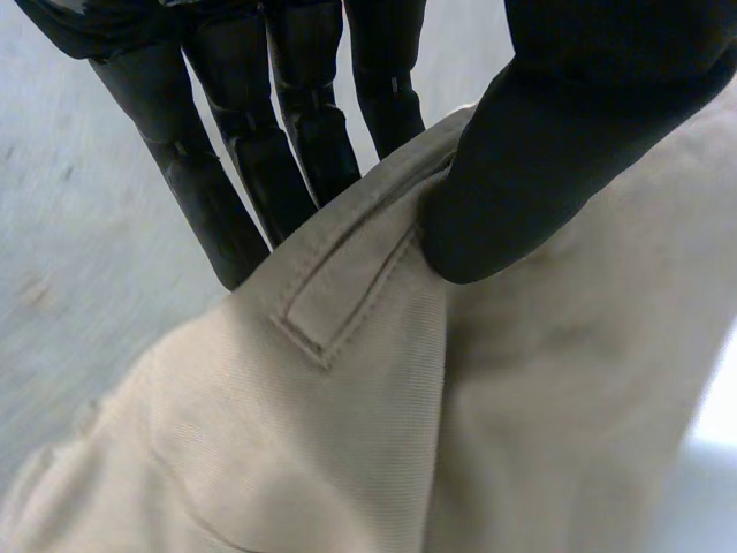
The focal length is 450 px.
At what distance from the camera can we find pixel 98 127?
20.94 inches

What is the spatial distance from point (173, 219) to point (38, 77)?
0.217 meters

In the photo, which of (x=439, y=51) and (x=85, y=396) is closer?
(x=85, y=396)

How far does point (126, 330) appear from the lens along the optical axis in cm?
51.8

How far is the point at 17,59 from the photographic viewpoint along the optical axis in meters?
0.513

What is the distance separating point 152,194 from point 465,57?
513 millimetres

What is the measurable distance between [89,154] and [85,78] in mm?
94

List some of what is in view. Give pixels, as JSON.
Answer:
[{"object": "beige garment", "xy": [347, 438]}]

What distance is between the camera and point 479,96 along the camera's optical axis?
0.715 metres

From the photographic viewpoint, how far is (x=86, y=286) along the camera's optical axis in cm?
51.0

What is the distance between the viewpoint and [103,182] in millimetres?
527

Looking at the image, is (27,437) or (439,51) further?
(439,51)

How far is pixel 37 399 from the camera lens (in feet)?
1.584

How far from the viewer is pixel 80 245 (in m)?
0.512

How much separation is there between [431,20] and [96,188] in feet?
1.774

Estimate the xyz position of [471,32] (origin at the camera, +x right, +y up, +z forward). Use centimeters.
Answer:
(16.4, 39.9, 72.2)

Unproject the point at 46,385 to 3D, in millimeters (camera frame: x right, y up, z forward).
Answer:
(-351, -114, 487)

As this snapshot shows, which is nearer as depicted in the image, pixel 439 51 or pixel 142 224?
pixel 142 224
